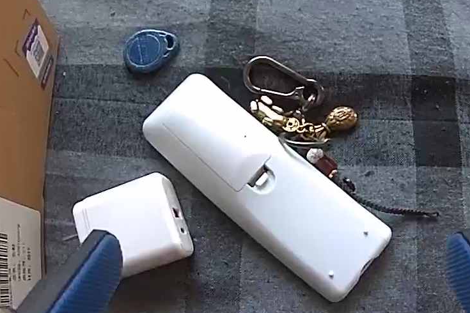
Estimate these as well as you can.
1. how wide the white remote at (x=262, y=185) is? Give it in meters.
0.044 m.
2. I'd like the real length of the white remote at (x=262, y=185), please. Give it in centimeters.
13.2 cm.
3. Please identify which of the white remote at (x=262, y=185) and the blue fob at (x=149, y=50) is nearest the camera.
The white remote.
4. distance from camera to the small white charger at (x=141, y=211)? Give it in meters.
0.171 m.
